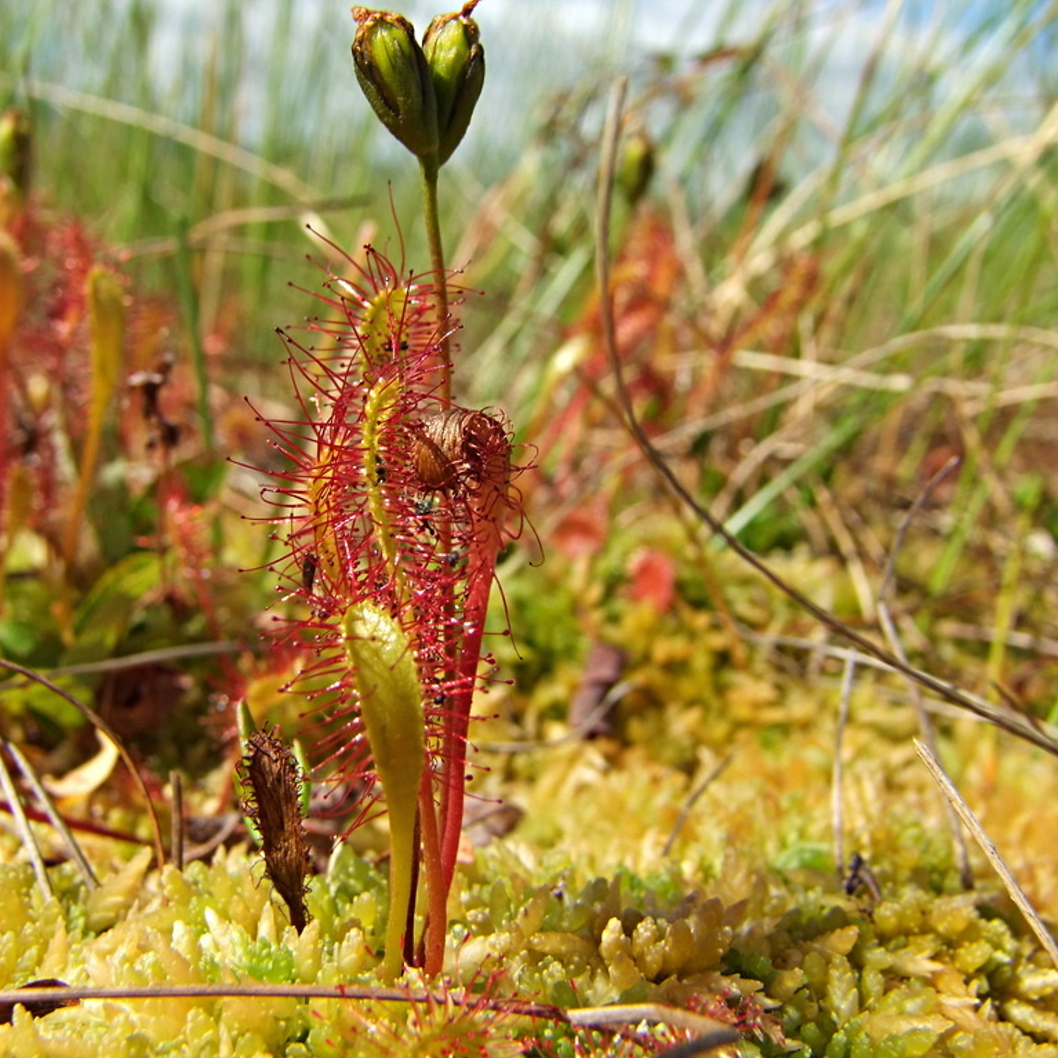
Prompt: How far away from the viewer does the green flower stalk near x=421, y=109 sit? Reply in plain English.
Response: I'd estimate 10.0 cm.

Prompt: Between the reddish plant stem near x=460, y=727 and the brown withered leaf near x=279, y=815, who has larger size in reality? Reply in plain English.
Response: In real life, the reddish plant stem.

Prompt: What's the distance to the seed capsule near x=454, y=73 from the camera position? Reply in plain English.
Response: It's about 10.1 cm away.

